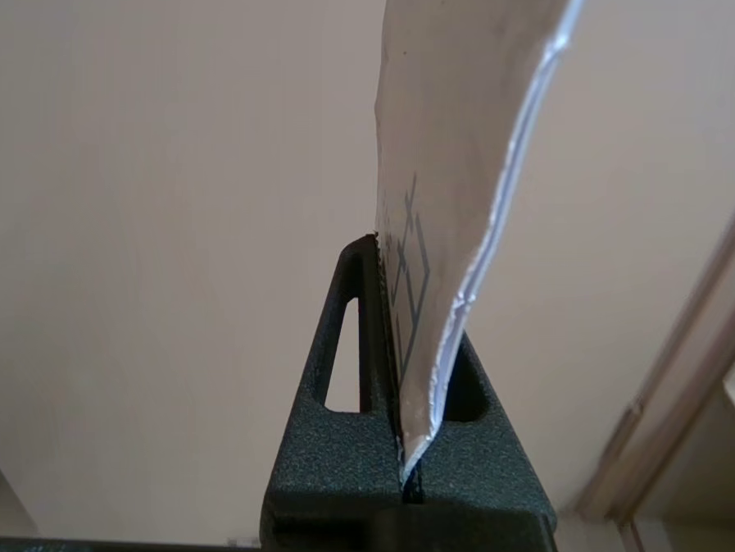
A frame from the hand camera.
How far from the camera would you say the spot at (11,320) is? 52.4 cm
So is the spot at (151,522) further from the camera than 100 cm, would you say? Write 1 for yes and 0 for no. 0
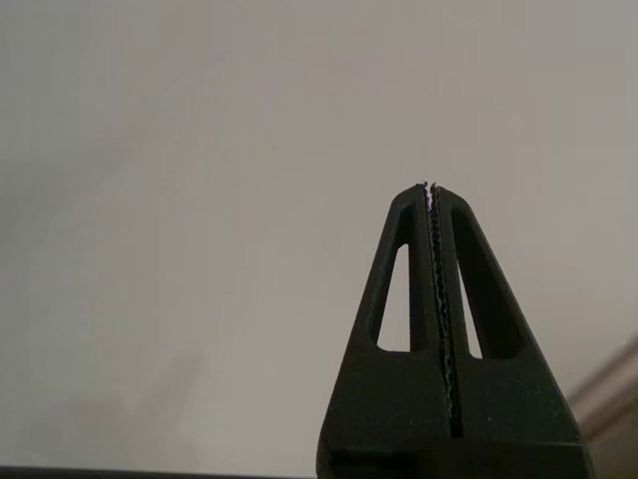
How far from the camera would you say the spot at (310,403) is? 48.8 cm
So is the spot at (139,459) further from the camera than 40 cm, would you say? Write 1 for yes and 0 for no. 1
